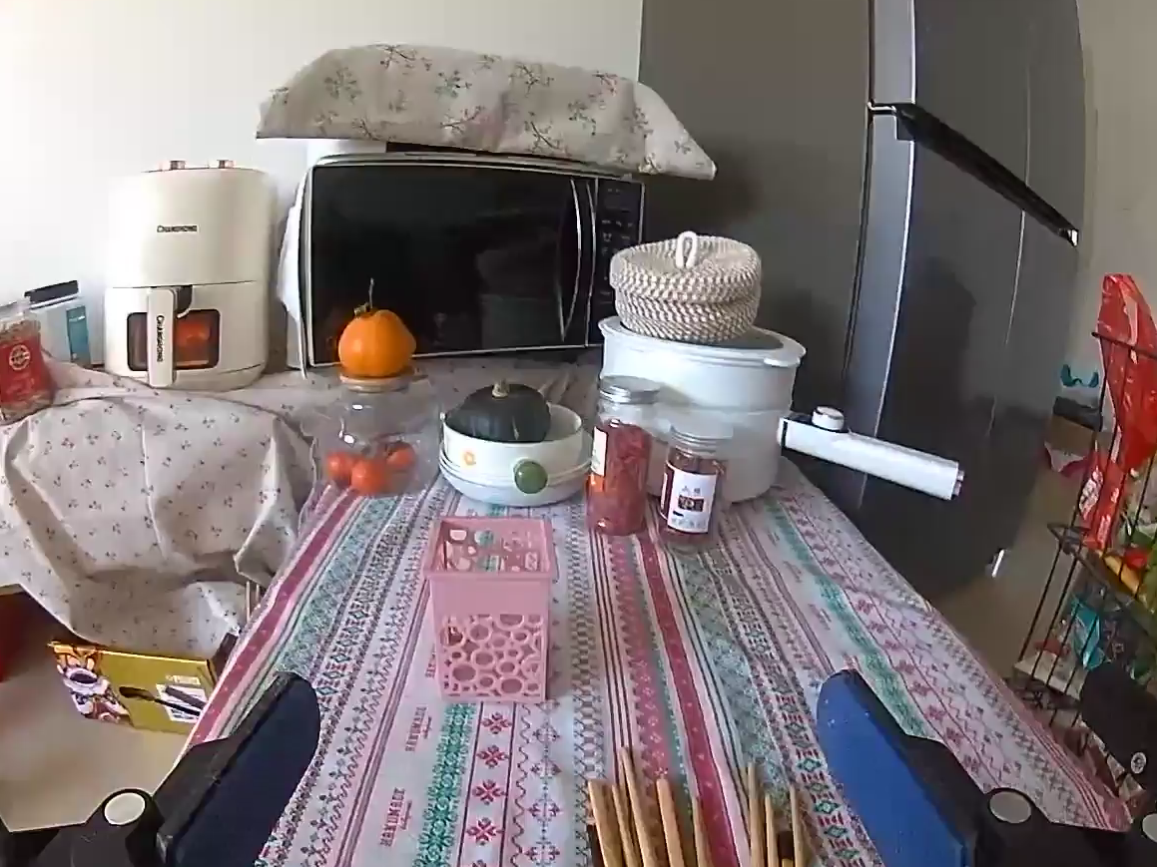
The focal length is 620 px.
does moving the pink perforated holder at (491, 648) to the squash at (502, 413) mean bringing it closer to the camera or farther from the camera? farther
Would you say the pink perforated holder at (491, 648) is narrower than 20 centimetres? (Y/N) Y.
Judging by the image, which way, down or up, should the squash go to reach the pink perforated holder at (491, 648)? down
